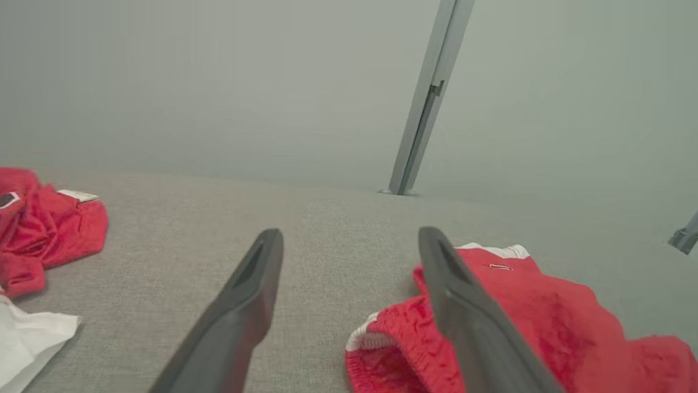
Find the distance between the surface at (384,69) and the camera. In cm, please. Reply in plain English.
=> Approximately 68.4 cm.
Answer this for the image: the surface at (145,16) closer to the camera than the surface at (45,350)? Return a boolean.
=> false
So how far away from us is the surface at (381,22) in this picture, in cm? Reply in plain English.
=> The camera is 64.4 cm from the surface at (381,22).
